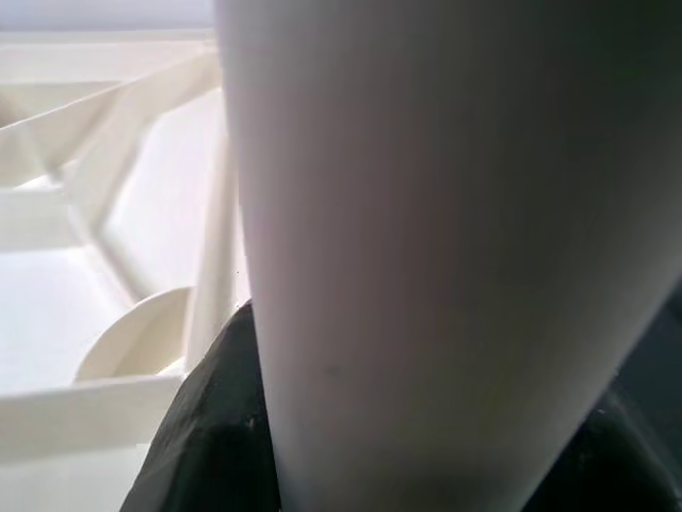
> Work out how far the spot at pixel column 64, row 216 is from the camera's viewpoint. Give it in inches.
7.6 inches
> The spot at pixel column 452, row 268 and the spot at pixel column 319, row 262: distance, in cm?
1.6 centimetres
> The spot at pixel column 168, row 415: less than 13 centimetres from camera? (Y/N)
Y
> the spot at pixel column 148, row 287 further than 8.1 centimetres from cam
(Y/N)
Y
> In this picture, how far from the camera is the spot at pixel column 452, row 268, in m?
0.046 metres
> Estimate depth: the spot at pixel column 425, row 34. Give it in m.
0.038 metres
